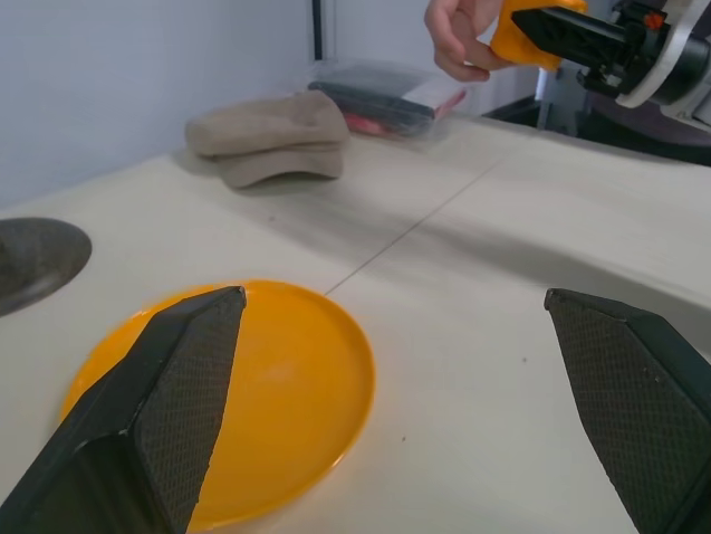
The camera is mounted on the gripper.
Question: distance point column 170, row 287 and point column 317, row 455
Options: 448 mm | 209 mm
Answer: 209 mm

Question: So is point column 317, row 455 further from the camera than 110 mm, would you say?
Options: Yes | No
Answer: Yes

Question: Depth to point column 170, row 287, please.
Options: 181 mm | 378 mm
Answer: 378 mm

Question: Measure how far point column 344, row 330 and point column 322, row 235 are from each other.
Options: 242 mm | 152 mm | 95 mm
Answer: 152 mm

